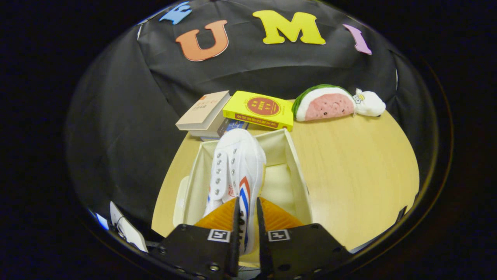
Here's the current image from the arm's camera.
Along the viewing direction, how far away is the yellow book seen at (x=259, y=108)? [centimetres]

45.7

Camera-to-surface at (x=343, y=113) range? [centimetres]

41.7

which is deeper the watermelon-slice plush seen at (x=324, y=103) or the beige book seen at (x=201, y=110)

beige book

